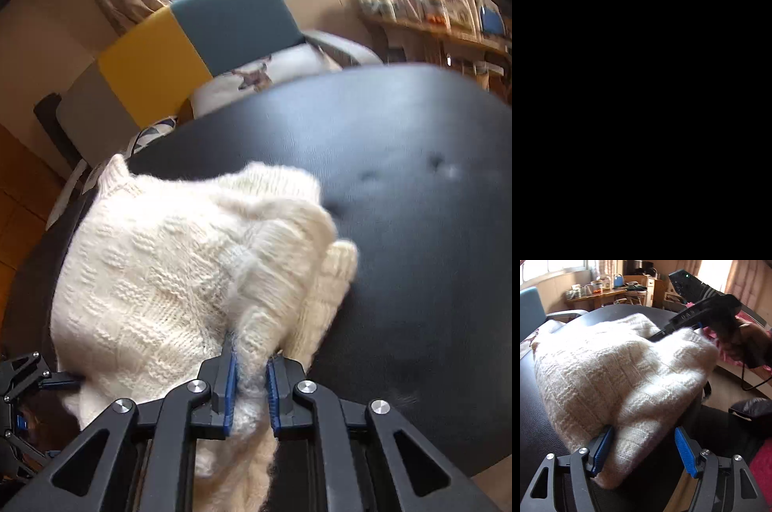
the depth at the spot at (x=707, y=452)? approx. 0.078 m
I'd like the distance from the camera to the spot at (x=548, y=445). approx. 0.114 m
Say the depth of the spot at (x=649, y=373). approx. 0.127 m
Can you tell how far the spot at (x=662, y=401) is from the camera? approx. 0.107 m
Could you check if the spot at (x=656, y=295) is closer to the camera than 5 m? yes
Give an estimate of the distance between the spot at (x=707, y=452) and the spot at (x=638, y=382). approx. 0.093 m
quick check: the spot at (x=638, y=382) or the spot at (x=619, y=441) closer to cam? the spot at (x=619, y=441)
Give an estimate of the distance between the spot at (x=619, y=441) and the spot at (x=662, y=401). approx. 0.054 m
